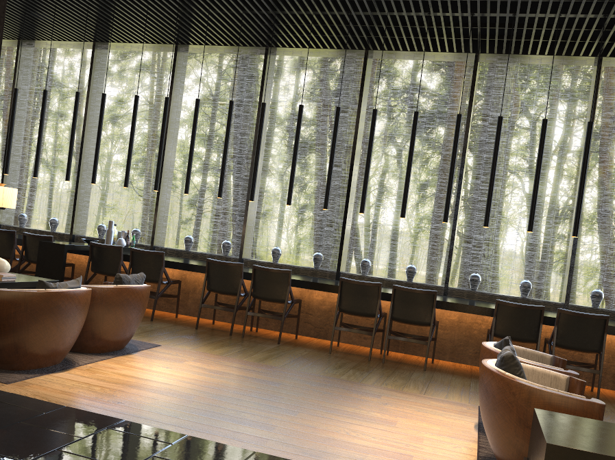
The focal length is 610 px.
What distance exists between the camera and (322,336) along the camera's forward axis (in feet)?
24.1

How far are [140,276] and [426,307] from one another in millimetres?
2900

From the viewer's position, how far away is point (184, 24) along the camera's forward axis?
28.3 ft

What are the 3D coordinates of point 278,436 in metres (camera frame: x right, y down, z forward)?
(-0.17, 1.21, 3.50)

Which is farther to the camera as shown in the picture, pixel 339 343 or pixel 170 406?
pixel 339 343

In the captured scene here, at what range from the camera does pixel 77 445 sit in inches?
116

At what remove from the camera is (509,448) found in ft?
10.3

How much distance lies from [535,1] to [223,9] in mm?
3700

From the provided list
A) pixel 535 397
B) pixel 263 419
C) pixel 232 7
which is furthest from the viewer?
pixel 232 7

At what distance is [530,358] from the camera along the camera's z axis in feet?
14.7

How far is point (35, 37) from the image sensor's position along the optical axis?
1011cm

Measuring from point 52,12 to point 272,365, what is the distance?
6355mm

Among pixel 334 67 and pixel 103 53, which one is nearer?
pixel 334 67

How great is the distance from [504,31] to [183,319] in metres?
5.51

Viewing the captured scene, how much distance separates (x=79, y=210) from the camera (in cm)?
992

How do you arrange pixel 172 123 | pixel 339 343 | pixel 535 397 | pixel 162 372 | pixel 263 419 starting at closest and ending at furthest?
pixel 535 397 < pixel 263 419 < pixel 162 372 < pixel 339 343 < pixel 172 123

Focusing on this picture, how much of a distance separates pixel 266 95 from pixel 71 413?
21.3 feet

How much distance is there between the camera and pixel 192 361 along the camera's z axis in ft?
17.1

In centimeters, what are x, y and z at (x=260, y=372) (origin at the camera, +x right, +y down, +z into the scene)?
(-40, 121, 513)

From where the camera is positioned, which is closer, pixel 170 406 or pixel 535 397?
pixel 535 397

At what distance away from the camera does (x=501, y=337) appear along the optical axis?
612 cm

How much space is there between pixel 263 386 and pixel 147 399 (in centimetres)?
103

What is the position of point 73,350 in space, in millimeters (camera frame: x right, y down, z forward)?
(-1940, 1004, 4967)
